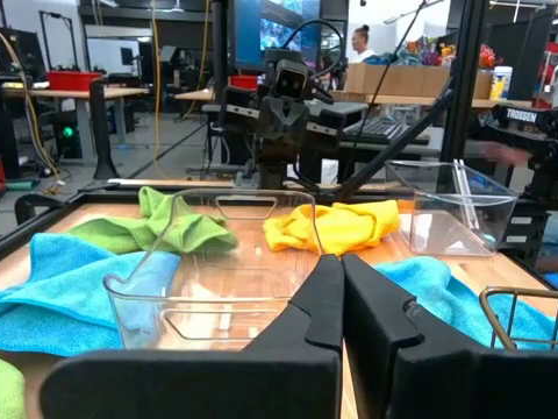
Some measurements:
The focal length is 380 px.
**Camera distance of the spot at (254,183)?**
81.8cm

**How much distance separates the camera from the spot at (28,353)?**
35.9cm

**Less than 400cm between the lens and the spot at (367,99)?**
yes

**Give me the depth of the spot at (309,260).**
54.7cm

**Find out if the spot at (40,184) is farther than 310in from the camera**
no

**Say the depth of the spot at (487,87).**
235.1cm

